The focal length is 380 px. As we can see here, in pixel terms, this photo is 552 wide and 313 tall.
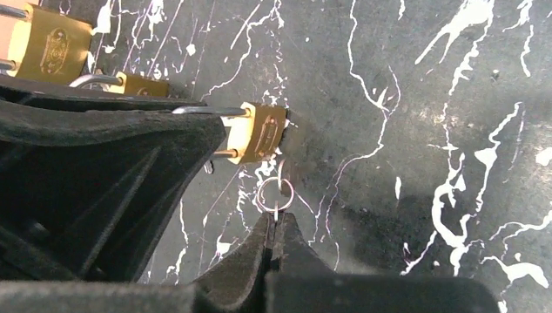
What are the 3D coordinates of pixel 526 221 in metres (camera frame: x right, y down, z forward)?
(0.102, 0.027, 0.146)

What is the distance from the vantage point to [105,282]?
4.89 inches

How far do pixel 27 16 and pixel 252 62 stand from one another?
0.144m

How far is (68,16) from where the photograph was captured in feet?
0.857

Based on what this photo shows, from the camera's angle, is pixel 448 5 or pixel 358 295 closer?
pixel 358 295

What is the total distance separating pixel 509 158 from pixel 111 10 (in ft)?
0.831

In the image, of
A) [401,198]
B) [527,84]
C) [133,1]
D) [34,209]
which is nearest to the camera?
[34,209]

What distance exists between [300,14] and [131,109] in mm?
103

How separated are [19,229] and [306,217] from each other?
0.423ft

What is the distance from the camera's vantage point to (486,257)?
0.154m

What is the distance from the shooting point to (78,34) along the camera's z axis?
10.41 inches

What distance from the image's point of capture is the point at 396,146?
0.171 m

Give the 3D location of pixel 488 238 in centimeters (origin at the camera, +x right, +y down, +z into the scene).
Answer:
(9.0, 3.5, 15.3)

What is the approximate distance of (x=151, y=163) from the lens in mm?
130

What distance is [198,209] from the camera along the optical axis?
0.230 metres

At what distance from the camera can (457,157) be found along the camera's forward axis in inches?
6.25

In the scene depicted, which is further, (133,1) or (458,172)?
(133,1)

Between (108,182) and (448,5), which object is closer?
(108,182)

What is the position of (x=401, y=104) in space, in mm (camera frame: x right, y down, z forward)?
(57, -24, 170)

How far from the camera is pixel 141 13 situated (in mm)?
248

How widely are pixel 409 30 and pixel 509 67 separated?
4.4 centimetres

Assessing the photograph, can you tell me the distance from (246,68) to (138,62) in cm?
8.4

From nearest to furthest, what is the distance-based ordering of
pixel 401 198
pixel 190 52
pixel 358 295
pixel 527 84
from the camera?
pixel 358 295 → pixel 527 84 → pixel 401 198 → pixel 190 52
